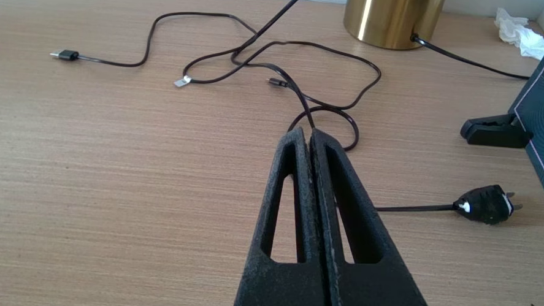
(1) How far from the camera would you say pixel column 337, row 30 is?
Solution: approx. 0.553 m
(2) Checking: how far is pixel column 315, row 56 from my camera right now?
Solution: approx. 0.509 m
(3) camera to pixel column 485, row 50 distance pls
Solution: approx. 0.538 m
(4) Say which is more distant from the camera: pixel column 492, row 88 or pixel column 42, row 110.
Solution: pixel column 492, row 88
